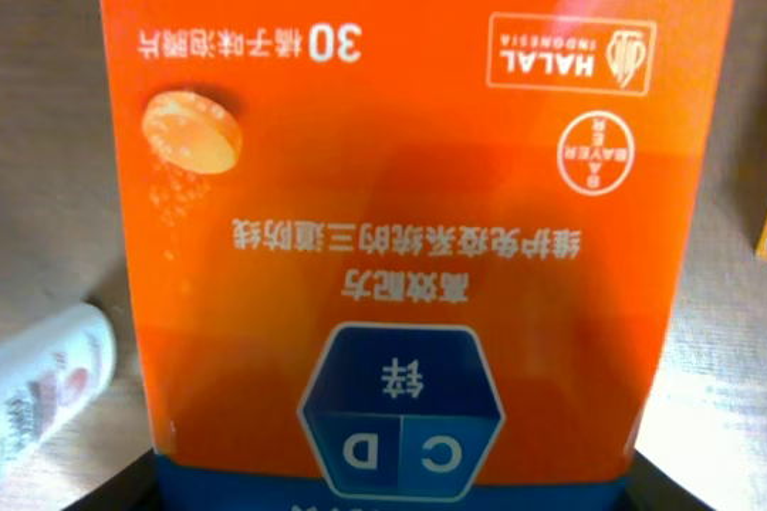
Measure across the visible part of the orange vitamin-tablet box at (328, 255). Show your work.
Actual span ≈ 6.8 cm
Edges: (128, 255), (681, 255)
Apparent span = 681 - 128 = 553 px
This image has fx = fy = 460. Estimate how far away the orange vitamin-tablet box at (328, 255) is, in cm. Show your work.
Distance from the camera = focal length × actual span / apparent span = 460 × 6.8 / 553 = 5.7 cm
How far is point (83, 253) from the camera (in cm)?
26.1
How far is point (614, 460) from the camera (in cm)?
6.0
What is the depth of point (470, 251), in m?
0.06
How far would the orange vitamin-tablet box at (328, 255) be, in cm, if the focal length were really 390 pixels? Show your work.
Distance from the camera = focal length × actual span / apparent span = 390 × 6.8 / 553 = 4.8 cm
